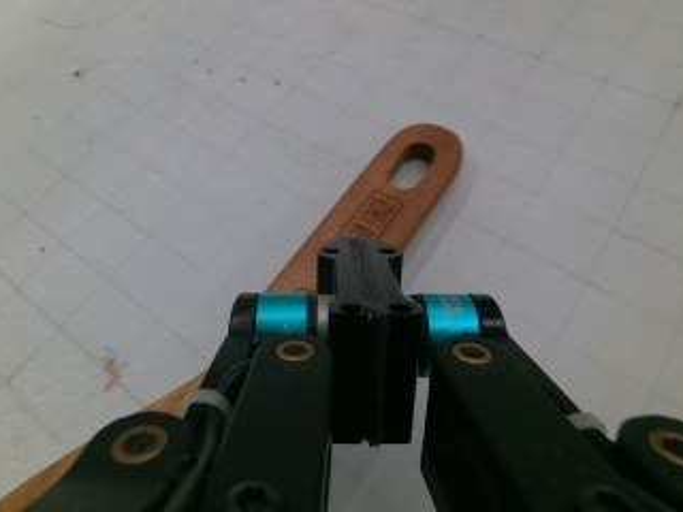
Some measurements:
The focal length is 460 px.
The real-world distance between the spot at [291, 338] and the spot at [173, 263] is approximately 3.5 inches.
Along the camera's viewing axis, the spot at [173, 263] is 5.7 inches out.
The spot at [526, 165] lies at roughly 6.1 inches from the camera.
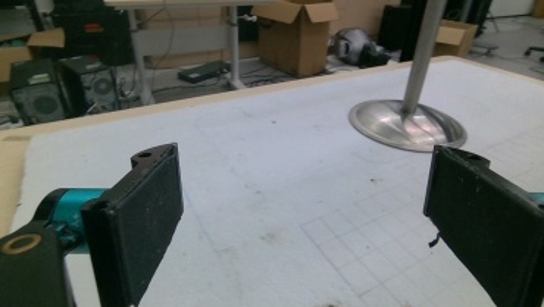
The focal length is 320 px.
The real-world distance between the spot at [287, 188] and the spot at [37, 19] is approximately 105.8 inches.
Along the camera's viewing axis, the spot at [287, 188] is 12.0 inches out.
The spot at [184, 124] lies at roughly 16.1 inches from the camera.
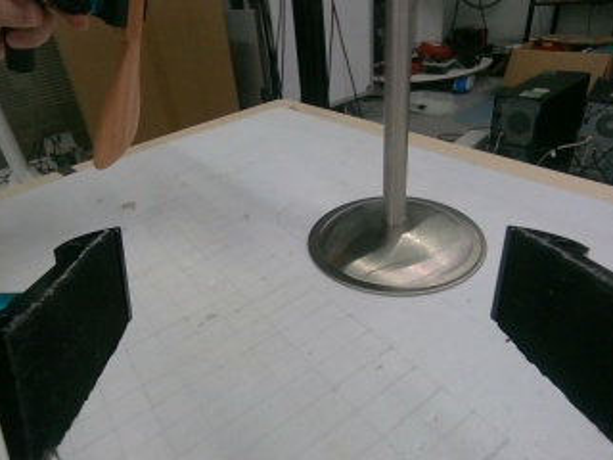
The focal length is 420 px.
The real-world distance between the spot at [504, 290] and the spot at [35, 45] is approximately 15.3 inches.
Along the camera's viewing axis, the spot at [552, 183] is 16.9 inches out.
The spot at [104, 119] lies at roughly 13.7 inches from the camera.
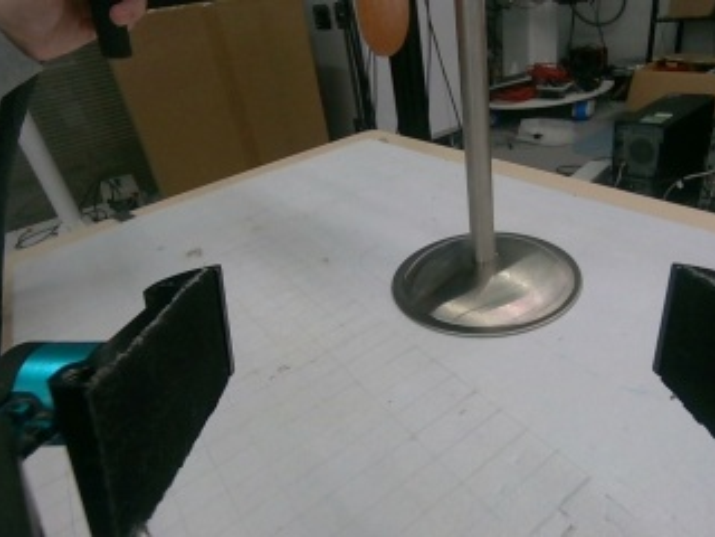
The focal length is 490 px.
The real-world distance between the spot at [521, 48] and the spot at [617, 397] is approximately 129.9 inches.
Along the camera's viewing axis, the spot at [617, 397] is 10.2 inches out.
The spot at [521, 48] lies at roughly 120.3 inches from the camera.
